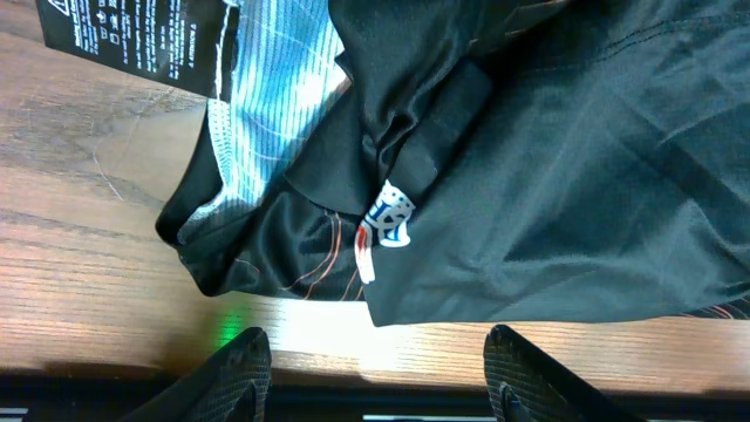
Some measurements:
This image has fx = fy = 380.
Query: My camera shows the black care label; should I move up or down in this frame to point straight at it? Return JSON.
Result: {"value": "up"}
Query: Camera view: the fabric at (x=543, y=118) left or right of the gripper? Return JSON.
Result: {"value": "right"}
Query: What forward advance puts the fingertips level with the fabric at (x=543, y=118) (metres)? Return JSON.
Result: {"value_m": 0.070}
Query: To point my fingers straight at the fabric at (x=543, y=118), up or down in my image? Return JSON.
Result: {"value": "up"}
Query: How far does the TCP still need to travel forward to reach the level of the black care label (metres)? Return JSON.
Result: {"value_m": 0.062}
